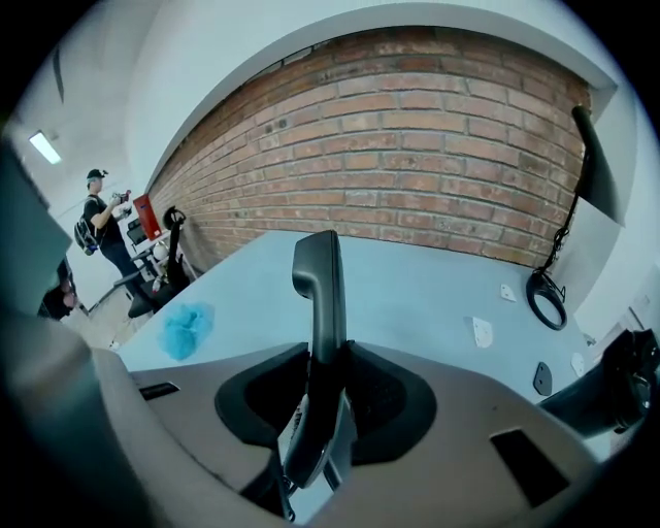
Question: Need depth of the brick wall seen at <414, 155> from the camera. In cm, please. Leave out the unit.
Answer: 34.6

Question: How far is the point at <275, 268> from me, looking through this camera, in cm? Leave out the unit.
Answer: 45.2

Question: Compared with the point at <403, 164>, is the point at <446, 286> farther from the camera? Yes or no?
Answer: no

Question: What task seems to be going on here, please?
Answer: Possibly tabletop handling, but it's unclear.

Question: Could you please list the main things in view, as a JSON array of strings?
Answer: ["brick wall", "pale table", "crumpled blue item", "person in a black cap", "backpack", "office chair", "red object", "ceiling light", "black ring-shaped object", "white pieces on the table", "grey and black device in the foreground"]

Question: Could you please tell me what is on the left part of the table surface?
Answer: It is a crumpled, light blue item that looks soft and gauzy.

Question: The point seen at <317, 285> — depth, in cm? Leave out the unit.
Answer: 10.4

